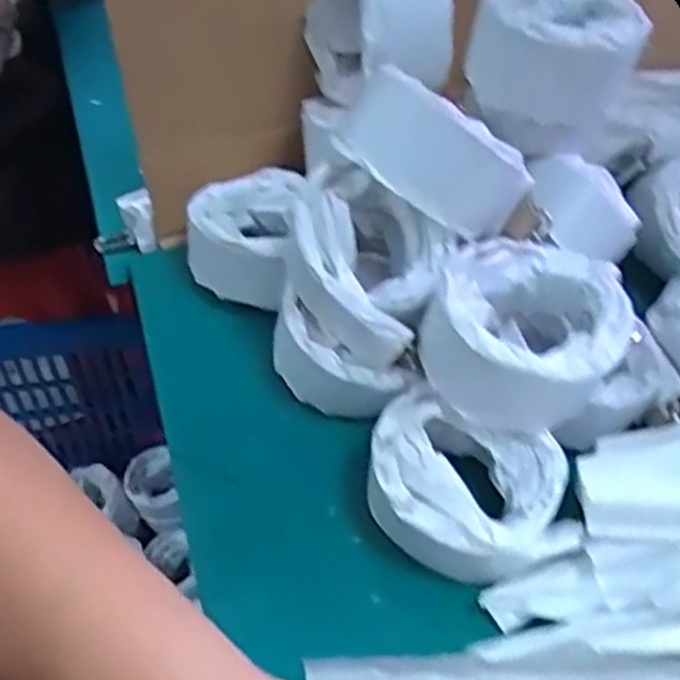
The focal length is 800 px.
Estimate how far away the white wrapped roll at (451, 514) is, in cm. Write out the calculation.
Opposite edges: (366, 483), (568, 483)
Physical size ~ 10.2 cm
Size in pixels = 568 - 366 = 202 px
Depth = focal length * physical size / size in pixels = 800 * 10.2 / 202 = 40.4 cm
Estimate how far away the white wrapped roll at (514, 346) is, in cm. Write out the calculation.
Opposite edges: (419, 329), (635, 329)
Physical size ~ 11.0 cm
Size in pixels = 635 - 419 = 216 px
Depth = focal length * physical size / size in pixels = 800 * 11.0 / 216 = 40.7 cm
